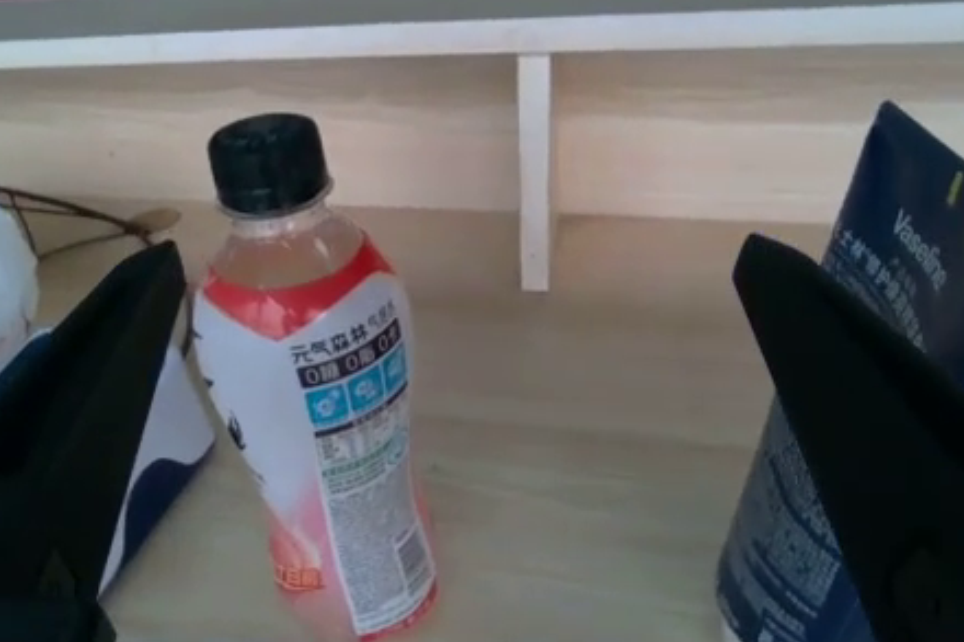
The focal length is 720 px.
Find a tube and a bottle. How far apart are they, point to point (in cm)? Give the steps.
Tube: at (951, 246), depth ≈ 15.7 cm
Bottle: at (327, 423), depth ≈ 19.6 cm
Offset in the image plane ≈ 14.8 cm
Depth offset = 19.6 − 15.7 = 3.9 cm
Distance = √(offset in the image plane² + depth offset²) = √(14.8² + 3.9²) = 15.3 cm
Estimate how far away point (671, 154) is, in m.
0.500
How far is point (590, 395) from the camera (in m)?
0.380
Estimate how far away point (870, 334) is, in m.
0.092
